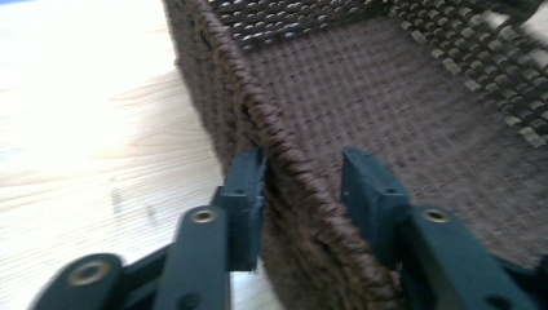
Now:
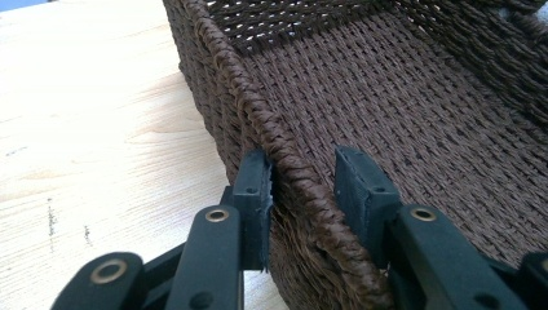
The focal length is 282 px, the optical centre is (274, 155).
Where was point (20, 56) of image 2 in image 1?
[72, 41]
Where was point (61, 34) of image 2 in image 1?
[110, 21]
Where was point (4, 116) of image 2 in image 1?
[62, 98]
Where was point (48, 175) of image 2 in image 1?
[108, 156]
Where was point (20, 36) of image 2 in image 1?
[71, 22]
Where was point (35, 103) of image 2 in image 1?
[90, 87]
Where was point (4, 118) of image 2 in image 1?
[62, 99]
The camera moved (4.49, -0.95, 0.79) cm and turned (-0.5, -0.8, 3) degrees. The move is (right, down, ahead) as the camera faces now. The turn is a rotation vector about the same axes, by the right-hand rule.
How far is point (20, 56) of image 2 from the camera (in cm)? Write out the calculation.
Same point in image 1: (72, 41)
Lens distortion: small
Corrected for the turn = (72, 41) rotated by (0.5, 0.8, -3) degrees = (72, 50)
Parallax in x = 72 − 20 = 52 px
Pixels from centre = 72 − 274 = -202 px
Depth = (focal length × move right − pixels from centre × move ahead) / parallax = (282 × 4.49 − (-202) × 0.79) / 52 = (1266.18 − (-159.58)) / 52 = 1425.76 / 52 = 27.4 cm
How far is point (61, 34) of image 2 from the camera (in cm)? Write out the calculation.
Same point in image 1: (110, 21)
Lens distortion: small
Corrected for the turn = (110, 21) rotated by (0.5, 0.8, -3) degrees = (108, 28)
Parallax in x = 108 − 61 = 47 px
Pixels from centre = 108 − 274 = -166 px
Depth = (focal length × move right − pixels from centre × move ahead) / parallax = (282 × 4.49 − (-166) × 0.79) / 47 = (1266.18 − (-131.14)) / 47 = 1397.32 / 47 = 29.7 cm
